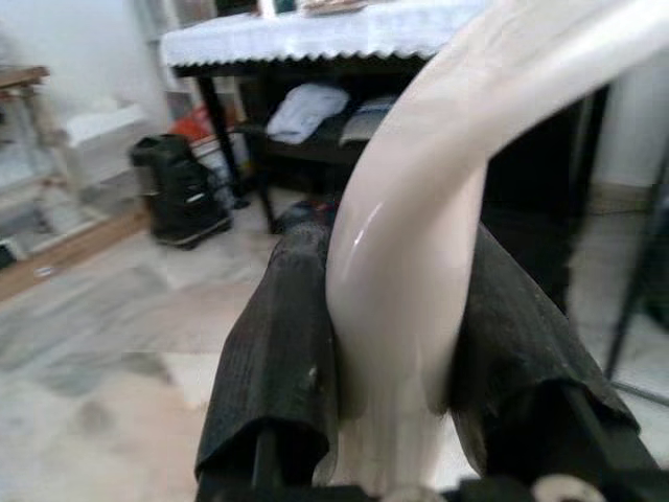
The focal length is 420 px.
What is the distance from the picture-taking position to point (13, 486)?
88.8 centimetres

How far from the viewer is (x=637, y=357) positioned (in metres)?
0.93

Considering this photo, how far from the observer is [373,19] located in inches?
39.55

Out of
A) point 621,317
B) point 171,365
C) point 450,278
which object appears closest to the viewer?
point 450,278

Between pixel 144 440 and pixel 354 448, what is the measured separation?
1.04 meters

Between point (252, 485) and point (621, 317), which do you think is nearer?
point (252, 485)

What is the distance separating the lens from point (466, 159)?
7.1cm

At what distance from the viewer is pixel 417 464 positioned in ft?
0.26

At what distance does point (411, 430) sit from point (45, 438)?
1.21 metres

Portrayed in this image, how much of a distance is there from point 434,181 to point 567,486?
0.171ft

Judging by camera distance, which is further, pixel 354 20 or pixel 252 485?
pixel 354 20

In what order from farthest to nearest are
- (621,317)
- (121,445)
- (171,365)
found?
(171,365)
(121,445)
(621,317)

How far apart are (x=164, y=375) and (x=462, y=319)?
115.6 centimetres

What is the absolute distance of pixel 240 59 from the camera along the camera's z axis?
1.29m

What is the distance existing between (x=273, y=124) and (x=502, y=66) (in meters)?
1.18

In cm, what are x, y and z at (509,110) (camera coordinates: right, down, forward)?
(2.8, -2.1, 6.8)

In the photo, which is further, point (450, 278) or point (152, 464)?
point (152, 464)

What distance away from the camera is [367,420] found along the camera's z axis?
0.07 meters

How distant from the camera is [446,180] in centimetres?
6.9

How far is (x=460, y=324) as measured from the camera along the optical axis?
2.51 inches

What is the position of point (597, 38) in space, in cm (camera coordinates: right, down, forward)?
(3.8, -2.9, 6.2)

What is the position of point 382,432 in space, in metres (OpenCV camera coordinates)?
(0.008, 0.033, 0.072)
